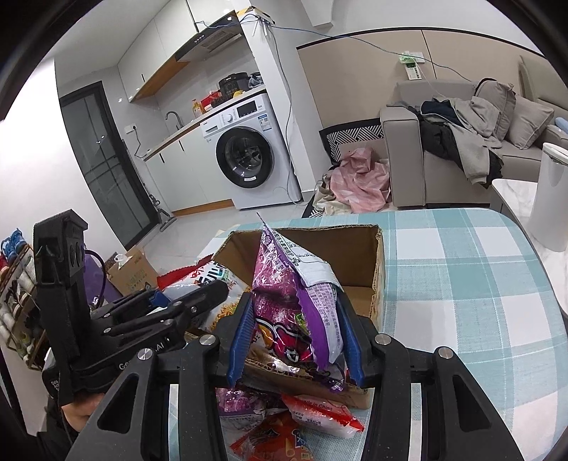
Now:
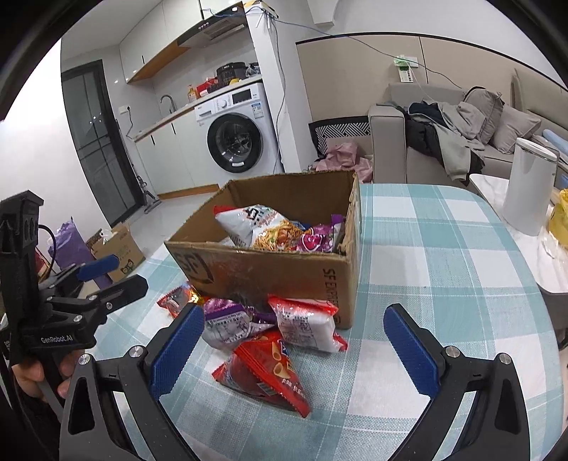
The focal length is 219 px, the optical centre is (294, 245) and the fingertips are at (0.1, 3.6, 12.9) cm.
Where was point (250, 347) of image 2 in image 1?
[263, 454]
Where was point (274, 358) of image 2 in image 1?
[288, 456]
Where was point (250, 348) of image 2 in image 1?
[260, 454]
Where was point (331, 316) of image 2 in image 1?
[346, 422]
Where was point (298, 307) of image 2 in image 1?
[311, 410]
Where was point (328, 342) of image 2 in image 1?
[342, 434]
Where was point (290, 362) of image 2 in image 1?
[305, 449]
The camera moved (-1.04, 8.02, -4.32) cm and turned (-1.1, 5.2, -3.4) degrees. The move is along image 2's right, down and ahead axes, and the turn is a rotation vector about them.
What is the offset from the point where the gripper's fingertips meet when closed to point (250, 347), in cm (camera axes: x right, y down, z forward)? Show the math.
Match in image 1: (263, 454)
Lens distortion: too large to triangulate
Depth ≈ 15.3 cm
Right of the camera ≈ -3.4 cm
Down from the camera ≈ 7.9 cm
Offset = (right, down, depth) − fingertips = (-3.4, 7.9, 15.3) − (0.1, 3.6, 12.9) = (-3.5, 4.3, 2.4) cm
Between the fingers? no
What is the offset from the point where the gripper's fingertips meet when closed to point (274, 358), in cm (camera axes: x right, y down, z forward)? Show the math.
Match in image 1: (288, 456)
Lens distortion: too large to triangulate
Depth ≈ 16.4 cm
Right of the camera ≈ -1.7 cm
Down from the camera ≈ 9.4 cm
Offset = (right, down, depth) − fingertips = (-1.7, 9.4, 16.4) − (0.1, 3.6, 12.9) = (-1.8, 5.8, 3.5) cm
Between the fingers? no
